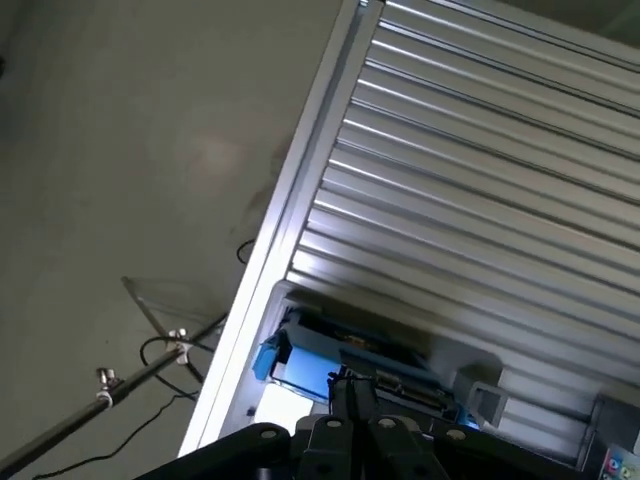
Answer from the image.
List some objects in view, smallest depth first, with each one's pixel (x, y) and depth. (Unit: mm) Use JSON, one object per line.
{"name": "blue and black device", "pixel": [308, 346], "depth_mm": 203}
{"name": "black tripod stand", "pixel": [114, 391], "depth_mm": 536}

